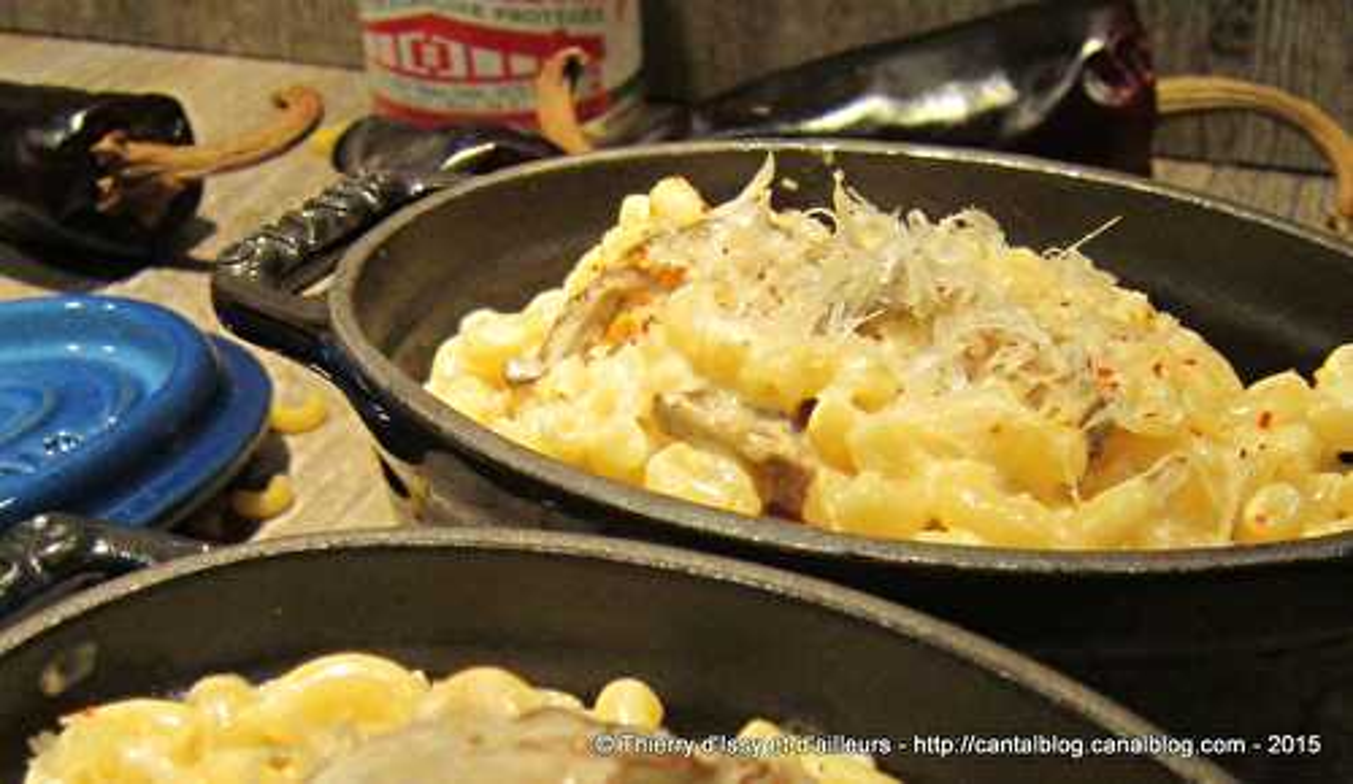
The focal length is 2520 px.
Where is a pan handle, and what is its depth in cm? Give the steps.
Position in the image: (301, 263)
Endpoints: (236, 333), (382, 174)
Apparent size = √((382 - 236)² + (333 - 174)²) = 216 px
Actual size ≈ 3.0 cm
Depth = focal length · actual size / apparent size = 2520 · 3.0 / 216 = 35.0 cm
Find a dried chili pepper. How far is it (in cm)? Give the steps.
Position in the image: (431, 147)
Endpoints: (334, 147), (556, 147)
Apparent size = 556 - 334 = 222 px
Actual size ≈ 4.4 cm
Depth = focal length · actual size / apparent size = 2520 · 4.4 / 222 = 49.9 cm
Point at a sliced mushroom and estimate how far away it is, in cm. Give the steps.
Position in the image: (745, 442)
Endpoints: (658, 396), (810, 482)
Apparent size = √((810 - 658)² + (482 - 396)²) = 175 px
Actual size ≈ 2.3 cm
Depth = focal length · actual size / apparent size = 2520 · 2.3 / 175 = 33.1 cm
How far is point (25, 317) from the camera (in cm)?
46.2
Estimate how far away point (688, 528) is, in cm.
29.3
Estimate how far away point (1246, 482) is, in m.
0.333
